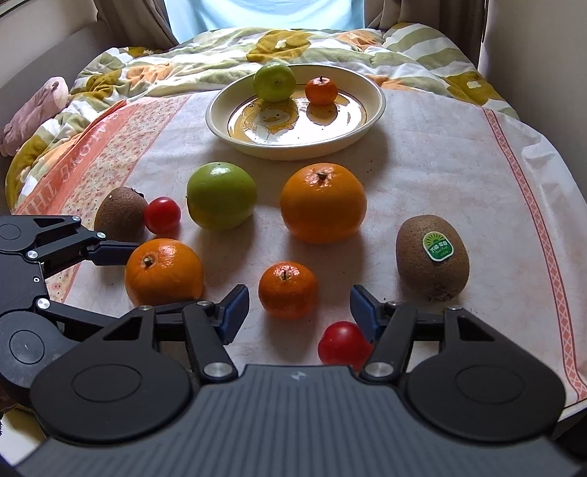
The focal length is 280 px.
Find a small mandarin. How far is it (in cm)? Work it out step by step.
Pixel: (288, 290)
Edge pixels: (258, 290), (318, 290)
Span in pixels = 318 - 258 = 60 px
Real span ≈ 3.7 cm
Depth = focal length × real span / span in pixels = 280 × 3.7 / 60 = 17.3 cm
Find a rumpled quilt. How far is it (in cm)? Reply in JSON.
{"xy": [220, 51], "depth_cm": 96.0}
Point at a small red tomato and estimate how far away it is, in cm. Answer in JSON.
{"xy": [343, 345], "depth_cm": 14.2}
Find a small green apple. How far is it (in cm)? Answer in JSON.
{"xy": [274, 82], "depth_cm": 29.8}
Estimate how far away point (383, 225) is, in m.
0.21
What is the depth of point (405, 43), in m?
0.86
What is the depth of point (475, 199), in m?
0.22
